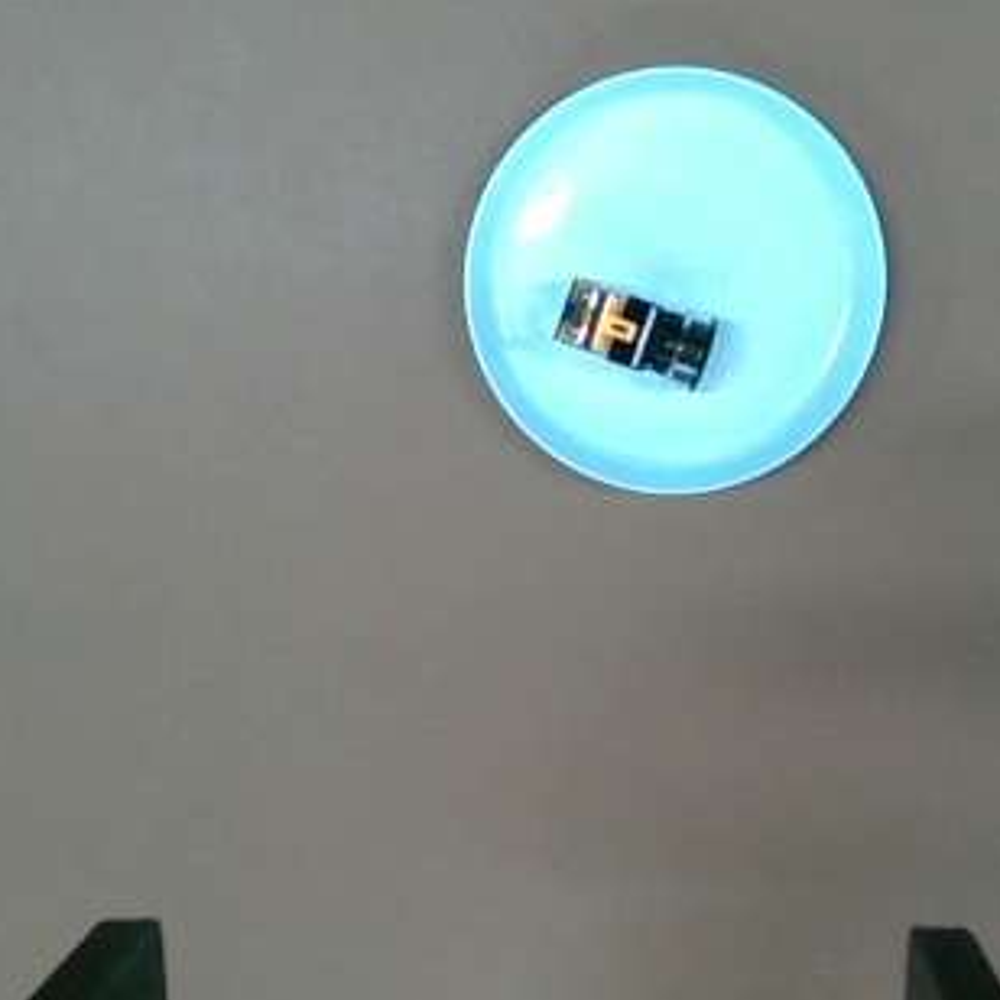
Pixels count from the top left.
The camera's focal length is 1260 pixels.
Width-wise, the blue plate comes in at 19 cm.
